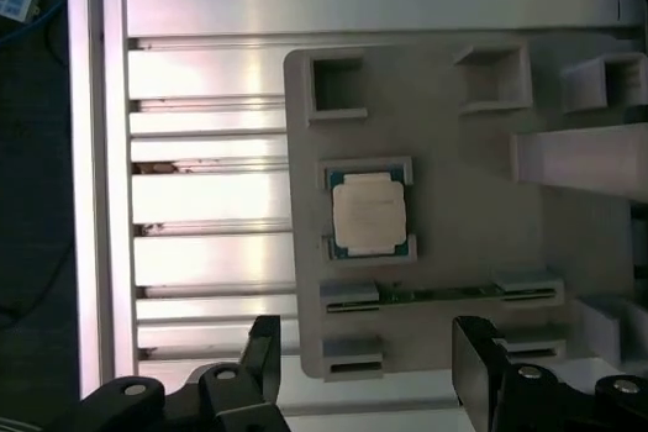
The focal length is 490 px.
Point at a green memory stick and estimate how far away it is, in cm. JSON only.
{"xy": [440, 296], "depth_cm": 29.8}
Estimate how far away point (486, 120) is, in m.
0.310
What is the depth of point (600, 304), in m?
0.302
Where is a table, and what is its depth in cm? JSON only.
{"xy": [204, 88], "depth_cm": 31.2}
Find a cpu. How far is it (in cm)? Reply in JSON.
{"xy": [368, 215], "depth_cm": 29.3}
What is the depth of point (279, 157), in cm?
31.4
